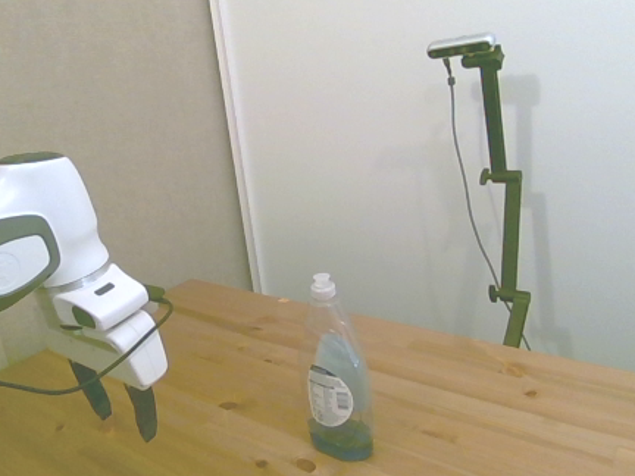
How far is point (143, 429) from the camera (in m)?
0.670
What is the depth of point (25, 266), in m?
0.539
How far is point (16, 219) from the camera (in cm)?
54.0
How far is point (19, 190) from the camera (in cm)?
55.5
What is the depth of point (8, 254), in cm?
52.6
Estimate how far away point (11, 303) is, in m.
0.539
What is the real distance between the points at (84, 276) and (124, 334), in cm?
7.5
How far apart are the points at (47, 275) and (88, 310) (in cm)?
5.5
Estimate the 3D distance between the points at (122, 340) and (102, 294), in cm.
5.3
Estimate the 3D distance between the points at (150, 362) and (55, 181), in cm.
20.9
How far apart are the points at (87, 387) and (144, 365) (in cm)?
16.1
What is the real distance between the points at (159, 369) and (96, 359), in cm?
8.5
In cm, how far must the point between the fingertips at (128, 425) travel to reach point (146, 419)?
6.1
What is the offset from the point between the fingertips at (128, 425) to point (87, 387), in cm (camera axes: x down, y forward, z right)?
-4.6, 0.2, -5.1
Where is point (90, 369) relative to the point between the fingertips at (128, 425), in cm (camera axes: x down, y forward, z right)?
-6.9, -0.1, -4.7
